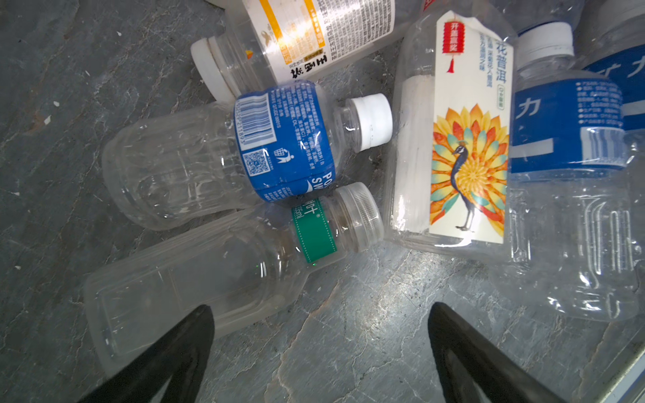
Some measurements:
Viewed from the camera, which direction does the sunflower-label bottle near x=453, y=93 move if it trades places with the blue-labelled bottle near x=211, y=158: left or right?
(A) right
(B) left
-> B
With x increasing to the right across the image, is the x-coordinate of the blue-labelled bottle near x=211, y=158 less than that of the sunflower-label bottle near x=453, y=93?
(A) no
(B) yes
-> B
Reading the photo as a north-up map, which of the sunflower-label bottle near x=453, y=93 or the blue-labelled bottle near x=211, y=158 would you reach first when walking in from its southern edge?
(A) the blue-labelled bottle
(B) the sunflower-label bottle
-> A
